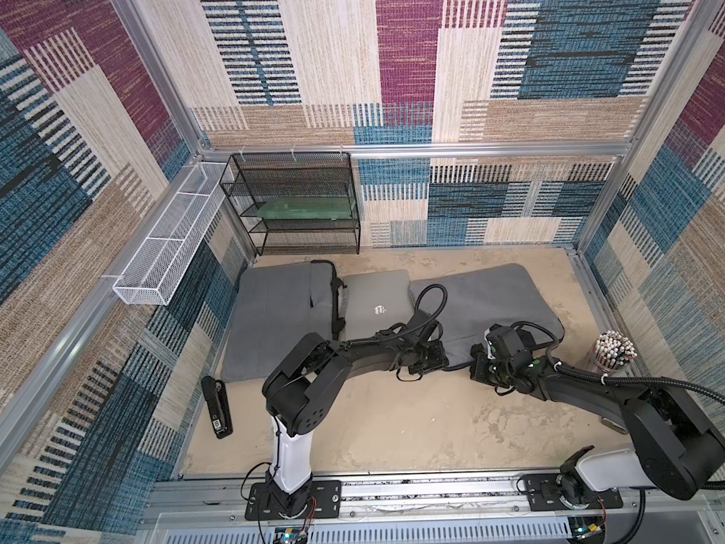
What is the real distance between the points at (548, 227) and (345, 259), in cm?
72.8
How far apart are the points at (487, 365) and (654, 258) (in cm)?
54.6
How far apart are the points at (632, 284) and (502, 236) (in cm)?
43.3
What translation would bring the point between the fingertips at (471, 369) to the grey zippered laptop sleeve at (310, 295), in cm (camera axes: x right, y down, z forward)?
-47.2, -19.3, 15.6
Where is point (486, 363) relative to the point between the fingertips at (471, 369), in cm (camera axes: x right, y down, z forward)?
1.8, -3.9, -9.5
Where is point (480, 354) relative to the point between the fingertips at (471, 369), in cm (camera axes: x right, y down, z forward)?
0.5, -5.9, -9.2
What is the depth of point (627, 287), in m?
1.03
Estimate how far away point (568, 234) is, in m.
1.23
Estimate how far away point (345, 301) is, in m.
1.08
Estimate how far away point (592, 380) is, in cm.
55.4
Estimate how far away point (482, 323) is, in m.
1.01
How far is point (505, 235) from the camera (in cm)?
124.7
